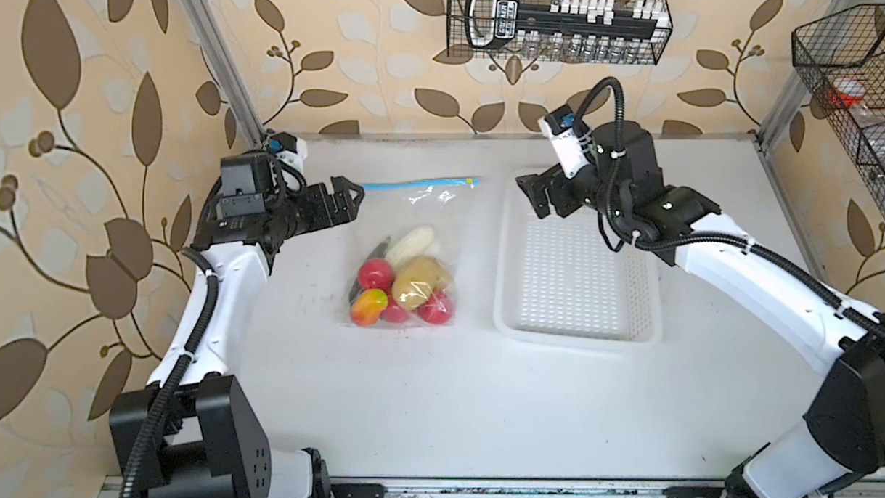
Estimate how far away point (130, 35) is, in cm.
84.4
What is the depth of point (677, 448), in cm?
82.8
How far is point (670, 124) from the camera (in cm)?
123.3
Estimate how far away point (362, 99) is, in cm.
118.5
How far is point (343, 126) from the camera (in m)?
1.236
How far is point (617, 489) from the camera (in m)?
0.781
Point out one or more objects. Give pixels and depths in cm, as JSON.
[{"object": "red capped bottle in basket", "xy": [847, 91], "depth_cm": 82.1}, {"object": "black white tool in basket", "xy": [495, 16], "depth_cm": 84.9}]
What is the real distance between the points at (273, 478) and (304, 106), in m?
0.831
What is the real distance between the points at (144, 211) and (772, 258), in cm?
89.7
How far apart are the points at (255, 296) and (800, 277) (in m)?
0.537
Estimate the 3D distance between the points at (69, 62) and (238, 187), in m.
0.330
